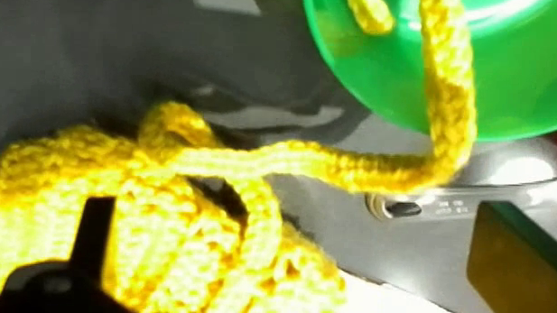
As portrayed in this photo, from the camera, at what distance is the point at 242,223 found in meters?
0.250

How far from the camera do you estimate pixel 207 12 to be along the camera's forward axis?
0.229m

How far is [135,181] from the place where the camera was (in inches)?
8.91

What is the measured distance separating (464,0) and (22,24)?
0.492ft

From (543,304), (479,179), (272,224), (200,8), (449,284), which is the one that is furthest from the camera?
(449,284)

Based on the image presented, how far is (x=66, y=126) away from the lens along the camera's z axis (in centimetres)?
24.3

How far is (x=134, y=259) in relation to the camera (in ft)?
0.762

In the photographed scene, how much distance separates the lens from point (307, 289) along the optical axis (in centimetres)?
25.7

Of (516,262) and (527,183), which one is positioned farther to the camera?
(527,183)

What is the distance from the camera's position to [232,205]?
25.7cm

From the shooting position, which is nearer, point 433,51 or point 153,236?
point 433,51

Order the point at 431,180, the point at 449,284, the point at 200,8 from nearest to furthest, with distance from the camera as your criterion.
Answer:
1. the point at 431,180
2. the point at 200,8
3. the point at 449,284

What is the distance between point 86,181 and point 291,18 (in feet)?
0.302

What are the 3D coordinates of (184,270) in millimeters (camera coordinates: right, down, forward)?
(-34, 41, 237)

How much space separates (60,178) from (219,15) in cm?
7.9

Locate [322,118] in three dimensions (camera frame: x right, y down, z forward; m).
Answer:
(0.016, -0.015, 0.262)

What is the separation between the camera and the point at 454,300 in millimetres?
329

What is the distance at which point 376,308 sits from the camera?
0.324 meters

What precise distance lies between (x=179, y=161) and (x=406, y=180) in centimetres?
7.8

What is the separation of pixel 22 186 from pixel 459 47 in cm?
14.7

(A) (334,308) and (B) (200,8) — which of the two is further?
(A) (334,308)

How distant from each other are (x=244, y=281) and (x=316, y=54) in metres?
0.087

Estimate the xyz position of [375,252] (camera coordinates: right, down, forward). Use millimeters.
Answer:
(42, 43, 305)
